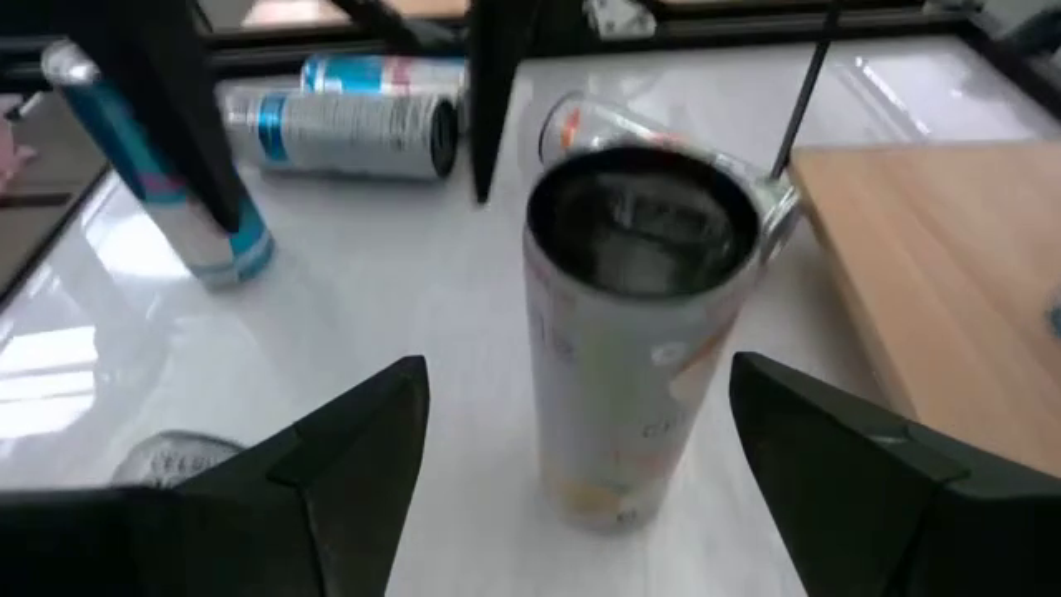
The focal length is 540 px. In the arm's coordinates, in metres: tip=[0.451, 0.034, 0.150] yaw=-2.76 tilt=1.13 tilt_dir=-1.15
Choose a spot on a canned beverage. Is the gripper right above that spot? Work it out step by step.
Canned beverage: at (650, 241)
Spot straight below the gripper: (578, 594)
Gap right in the picture ≈ 0.019 m
Gap up in the picture ≈ 0.037 m
Picture right, in the arm's axes = (cos(yaw), sin(yaw)) = (cos(-2.76), sin(-2.76)) = (-0.928, -0.372)
Picture up, in the arm's axes = (-sin(yaw), cos(yaw)) = (0.372, -0.928)
Move = gap right × picture right + gap up × picture up = 0.019 × (-0.928, -0.372) + 0.037 × (0.372, -0.928) = (-0.004, -0.041) m
Target = tip + move = (0.451, 0.034) + (-0.004, -0.041) = (0.447, -0.007) m
Distance to move = √((-0.004)² + (-0.041)²) = 0.041 m
Lined up (within 0.02 m)? 0.041 ≥ 0.02, so no
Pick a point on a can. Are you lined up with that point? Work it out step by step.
Can: at (367, 135)
Spot straight below the gripper: (578, 594)
Gap right in the picture ≈ -0.123 m
Gap up in the picture ≈ 0.255 m
Picture right, in the arm's axes = (cos(yaw), sin(yaw)) = (cos(-2.76), sin(-2.76)) = (-0.928, -0.372)
Picture up, in the arm's axes = (-sin(yaw), cos(yaw)) = (0.372, -0.928)
Move = gap right × picture right + gap up × picture up = -0.123 × (-0.928, -0.372) + 0.255 × (0.372, -0.928) = (0.209, -0.191) m
Target = tip + move = (0.451, 0.034) + (0.209, -0.191) = (0.660, -0.157) m
Distance to move = √(0.209² + (-0.191)²) = 0.283 m
Lined up (within 0.02 m)? 0.283 ≥ 0.02, so no
